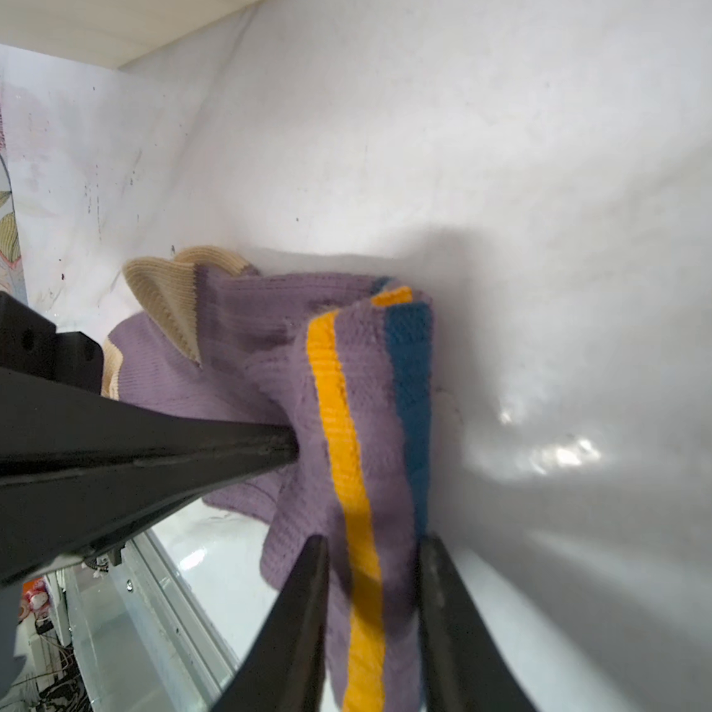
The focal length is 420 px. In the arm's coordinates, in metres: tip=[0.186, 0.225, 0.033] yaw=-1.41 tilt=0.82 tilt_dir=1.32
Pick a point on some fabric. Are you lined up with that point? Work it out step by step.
Fabric: pixel (311, 346)
Where the gripper would land if lowered straight down: (365, 559)
Offset right in the picture ≈ -0.011 m
Offset up in the picture ≈ 0.046 m
Picture right, in the arm's axes = (cos(yaw), sin(yaw)) = (cos(-1.41), sin(-1.41)) = (0.160, -0.987)
Picture up, in the arm's axes = (-sin(yaw), cos(yaw)) = (0.987, 0.160)
Move = offset right × picture right + offset up × picture up = -0.011 × (0.160, -0.987) + 0.046 × (0.987, 0.160) = (0.044, 0.018) m
New position = tip + move = (0.186, 0.225) + (0.044, 0.018) = (0.230, 0.243) m
Distance to move = √(0.044² + 0.018²) = 0.048 m
Lined up (within 0.02 m)? 0.048 ≥ 0.02, so no
